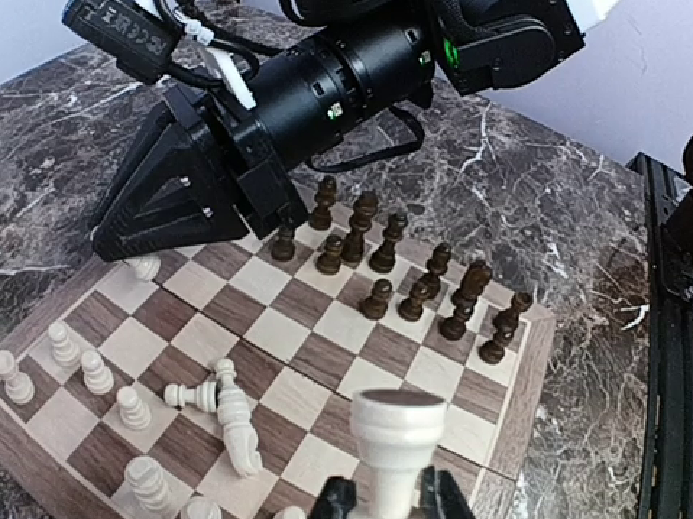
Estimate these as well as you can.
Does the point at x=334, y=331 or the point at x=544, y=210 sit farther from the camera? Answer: the point at x=544, y=210
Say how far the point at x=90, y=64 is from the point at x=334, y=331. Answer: ~445 mm
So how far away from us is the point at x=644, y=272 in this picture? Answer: ~439 mm
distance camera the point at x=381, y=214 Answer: ~417 mm
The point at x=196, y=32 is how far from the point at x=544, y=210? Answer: ~394 mm
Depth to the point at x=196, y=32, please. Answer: ~183 mm
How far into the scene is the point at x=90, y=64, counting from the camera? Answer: ~497 mm
